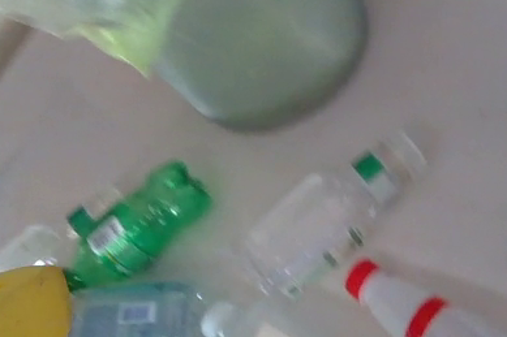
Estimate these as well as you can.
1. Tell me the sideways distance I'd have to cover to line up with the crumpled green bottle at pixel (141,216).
Around 15.4 centimetres to the left.
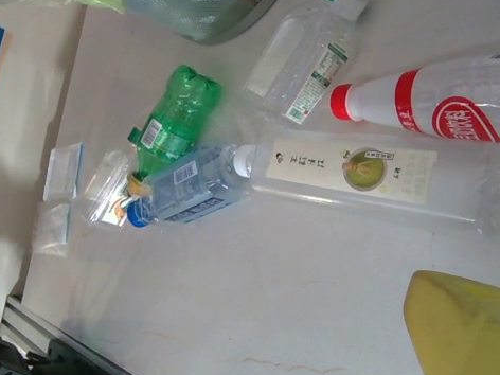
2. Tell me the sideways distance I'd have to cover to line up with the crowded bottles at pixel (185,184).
Around 1.1 centimetres to the left.
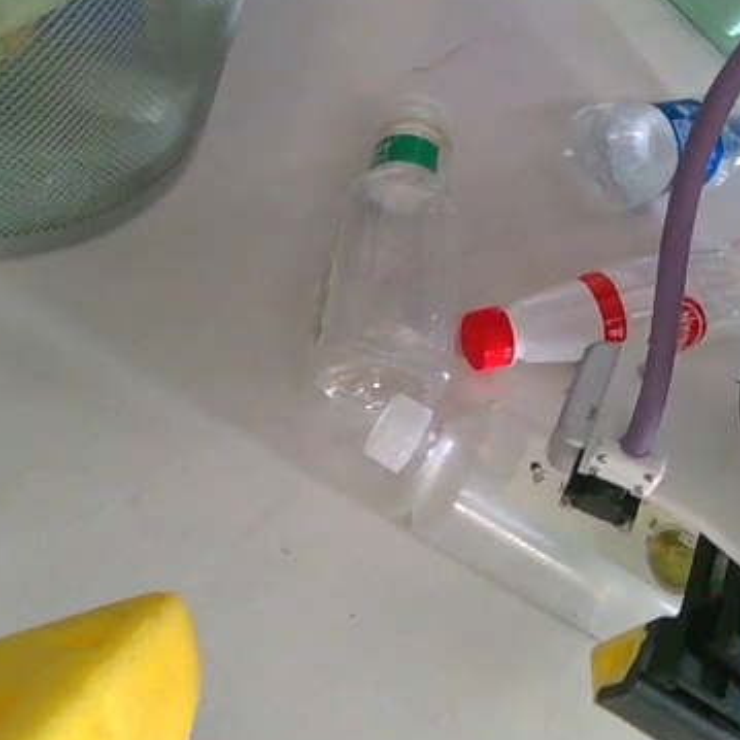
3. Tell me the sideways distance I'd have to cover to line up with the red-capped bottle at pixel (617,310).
Around 7.3 centimetres to the right.
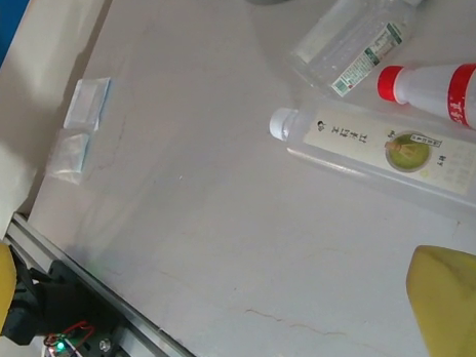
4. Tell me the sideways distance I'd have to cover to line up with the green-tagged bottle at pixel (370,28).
Around 13.6 centimetres to the right.
